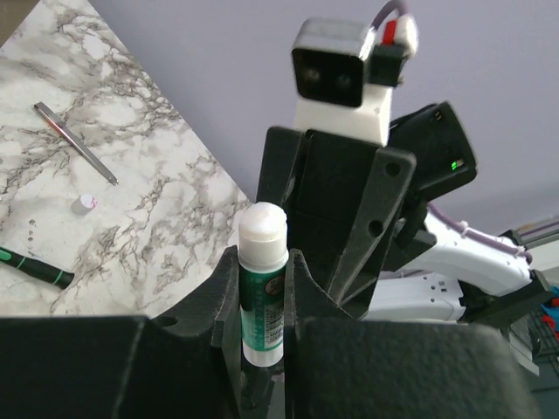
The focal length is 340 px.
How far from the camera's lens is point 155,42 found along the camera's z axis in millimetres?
631

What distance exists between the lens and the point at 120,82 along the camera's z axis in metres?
0.566

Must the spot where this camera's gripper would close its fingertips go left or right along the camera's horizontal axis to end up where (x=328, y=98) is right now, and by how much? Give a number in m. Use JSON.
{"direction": "right", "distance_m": 0.033}

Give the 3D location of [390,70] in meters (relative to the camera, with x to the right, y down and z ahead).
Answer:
(0.055, -0.073, 0.174)

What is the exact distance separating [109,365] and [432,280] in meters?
0.506

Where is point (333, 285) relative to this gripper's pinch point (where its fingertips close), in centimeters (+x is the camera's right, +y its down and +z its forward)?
(3.2, 1.7, 2.4)

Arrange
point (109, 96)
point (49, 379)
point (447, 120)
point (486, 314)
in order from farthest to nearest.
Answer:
point (109, 96) → point (486, 314) → point (447, 120) → point (49, 379)

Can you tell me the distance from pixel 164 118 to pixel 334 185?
51.2cm

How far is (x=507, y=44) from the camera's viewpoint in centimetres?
54.5

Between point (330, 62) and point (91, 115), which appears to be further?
point (91, 115)

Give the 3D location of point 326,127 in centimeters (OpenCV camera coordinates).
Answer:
(2.6, -5.1, 20.1)

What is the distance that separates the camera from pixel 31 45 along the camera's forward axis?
45.2 cm

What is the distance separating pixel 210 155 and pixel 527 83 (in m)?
0.580

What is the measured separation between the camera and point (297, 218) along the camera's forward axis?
0.704ft

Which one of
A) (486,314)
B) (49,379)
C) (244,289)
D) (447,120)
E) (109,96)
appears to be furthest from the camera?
(109,96)

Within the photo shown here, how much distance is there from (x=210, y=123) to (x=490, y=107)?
0.526 m

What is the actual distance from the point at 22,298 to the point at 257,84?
498 mm

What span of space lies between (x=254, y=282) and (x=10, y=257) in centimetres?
31.7

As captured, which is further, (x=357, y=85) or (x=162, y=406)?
(x=357, y=85)

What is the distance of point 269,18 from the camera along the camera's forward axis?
579mm

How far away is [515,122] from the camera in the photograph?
1.985 feet

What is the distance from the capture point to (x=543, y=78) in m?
0.562

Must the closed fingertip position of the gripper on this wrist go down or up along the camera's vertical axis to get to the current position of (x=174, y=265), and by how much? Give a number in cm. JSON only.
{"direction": "down", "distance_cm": 5.7}

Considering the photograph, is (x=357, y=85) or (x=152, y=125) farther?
(x=152, y=125)

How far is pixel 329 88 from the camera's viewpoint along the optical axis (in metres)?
0.190

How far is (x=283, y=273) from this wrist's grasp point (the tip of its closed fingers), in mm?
25

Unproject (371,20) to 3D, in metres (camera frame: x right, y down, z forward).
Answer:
(0.146, -0.317, 0.556)
